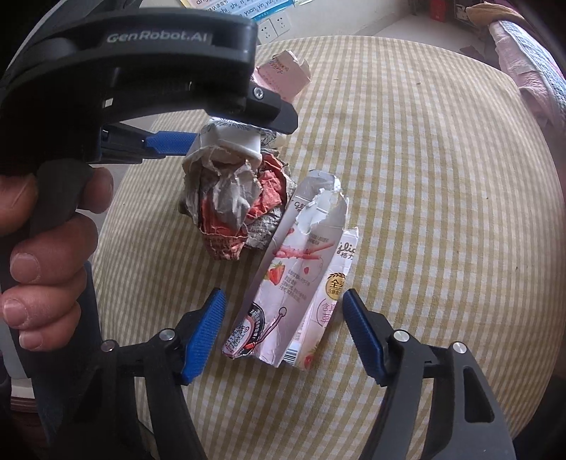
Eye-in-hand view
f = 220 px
Question: What's the camera's distance to the point at x=232, y=169? A rough figure will do. Write numbers in words.
Answer: Ninety-seven millimetres.

Question: Looking at this photo, what's the depth of the point at x=346, y=298? A rough figure will do. Write numbers in words.
Answer: One hundred eight millimetres.

Question: How far does the point at x=441, y=170 lie from the point of view of this shot? A rough figure will do. Write numbers in words.
Answer: One hundred nineteen millimetres.

Question: what is distance of the point at x=281, y=268 to the camera
A rough figure will do. Write numbers in words.
Answer: One hundred one millimetres.

Question: what is distance between the point at x=420, y=308 and the point at x=175, y=239
A rough figure will do. Write numbers in words.
Answer: One hundred ninety-three millimetres.

Question: How far is the point at x=136, y=297 from the point at x=232, y=169? A rough figure will do. Write numbers in words.
Answer: One hundred seventy-three millimetres.

Question: Roughly how far is the point at x=346, y=298 from the point at x=441, y=170 in the actual scene? A rough figure will do. Write numbers in words.
Answer: One hundred thirteen millimetres.

